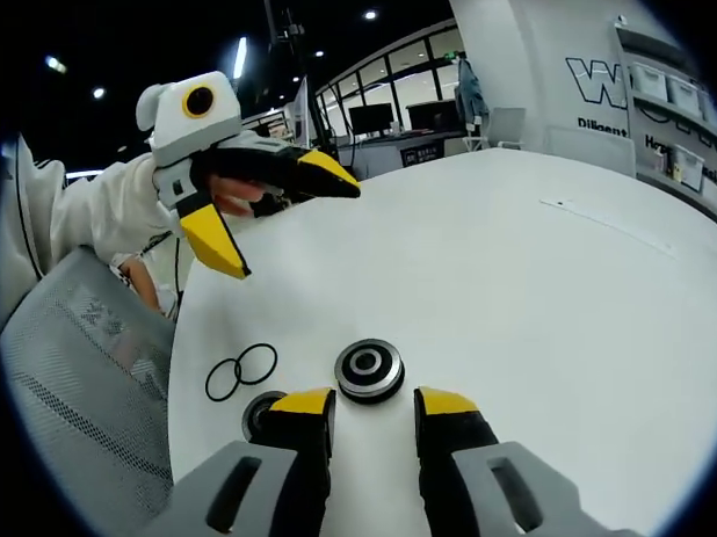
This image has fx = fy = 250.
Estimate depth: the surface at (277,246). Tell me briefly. Maybe 38.3 cm.
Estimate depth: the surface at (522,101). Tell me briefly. Maybe 145.0 cm.
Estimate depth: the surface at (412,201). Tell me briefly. Maybe 41.6 cm.
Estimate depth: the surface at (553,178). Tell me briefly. Maybe 41.3 cm.
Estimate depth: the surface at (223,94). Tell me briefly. Maybe 13.3 cm.
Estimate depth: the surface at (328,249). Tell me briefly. Maybe 32.5 cm.
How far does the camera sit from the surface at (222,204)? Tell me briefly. I'd estimate 20.1 cm.
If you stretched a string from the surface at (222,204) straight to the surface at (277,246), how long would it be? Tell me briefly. Around 18.4 cm, point to point.
